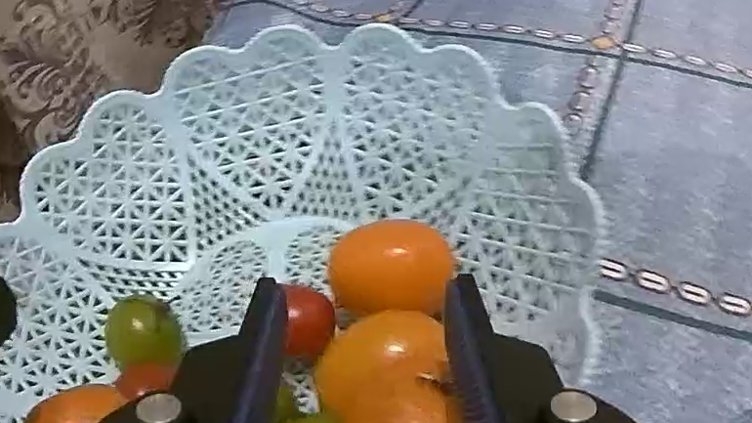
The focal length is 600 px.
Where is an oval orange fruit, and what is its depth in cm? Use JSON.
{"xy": [390, 265], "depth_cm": 18.2}
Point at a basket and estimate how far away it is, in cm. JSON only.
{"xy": [205, 186], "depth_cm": 25.3}
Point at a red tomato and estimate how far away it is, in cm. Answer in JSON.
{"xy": [313, 317], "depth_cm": 17.5}
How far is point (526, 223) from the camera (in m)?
0.186
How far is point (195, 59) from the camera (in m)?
0.248
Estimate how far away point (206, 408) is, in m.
0.080
